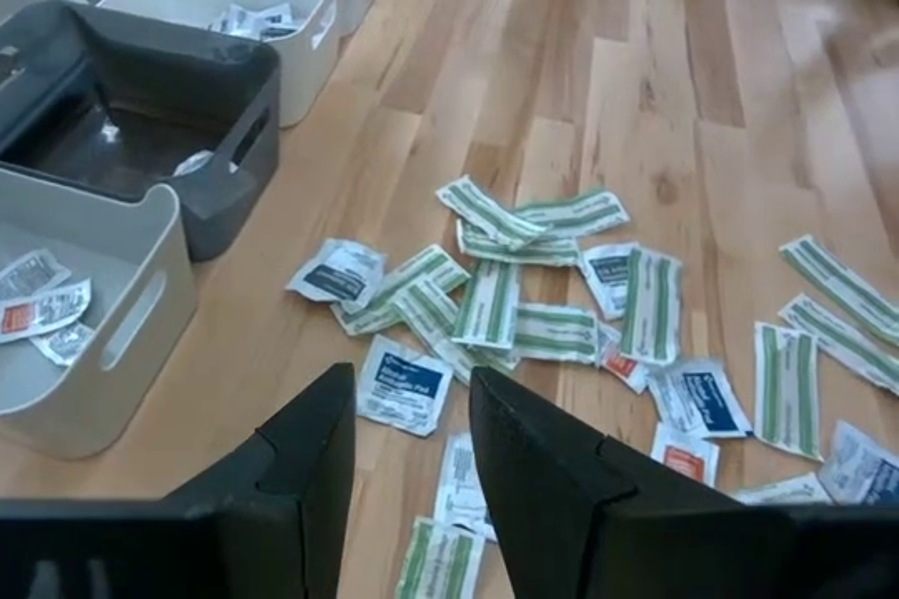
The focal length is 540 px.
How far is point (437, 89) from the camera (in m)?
0.469
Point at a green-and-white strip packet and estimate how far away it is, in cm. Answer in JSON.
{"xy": [788, 383], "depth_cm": 31.7}
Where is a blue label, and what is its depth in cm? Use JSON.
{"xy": [407, 376], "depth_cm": 31.1}
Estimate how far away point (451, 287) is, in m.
0.344
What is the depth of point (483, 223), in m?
0.379
